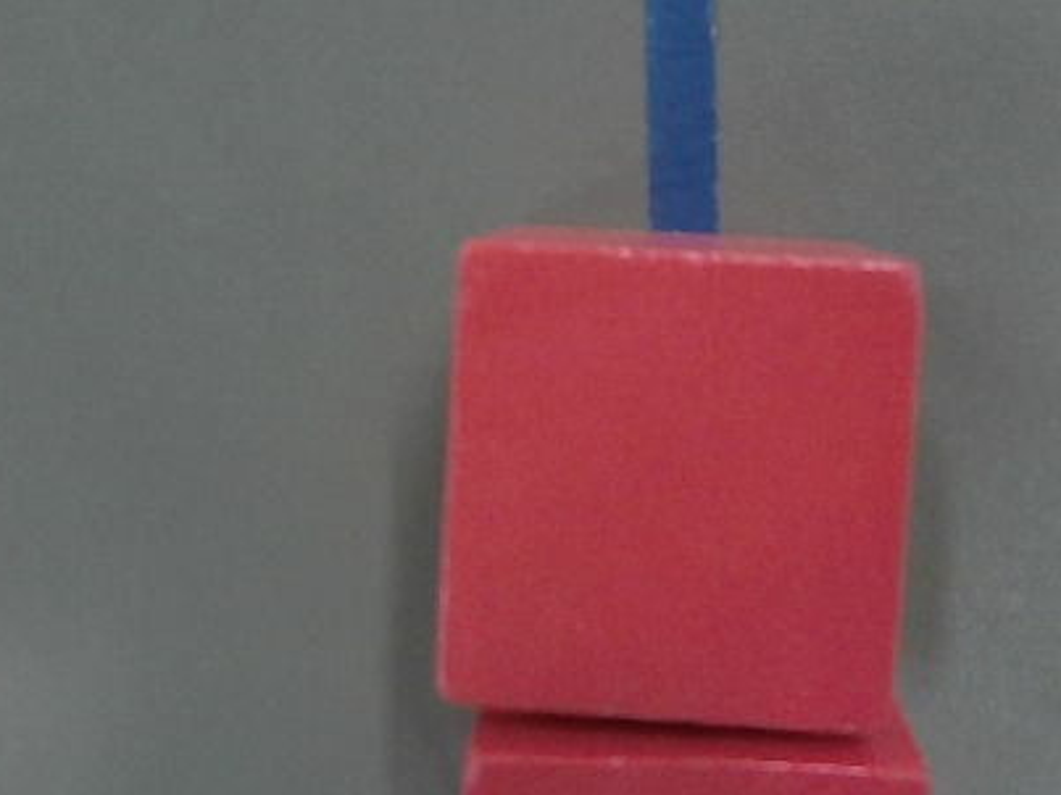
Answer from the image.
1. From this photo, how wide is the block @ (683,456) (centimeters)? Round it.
5 centimeters
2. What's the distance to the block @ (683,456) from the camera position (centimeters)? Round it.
13 centimeters
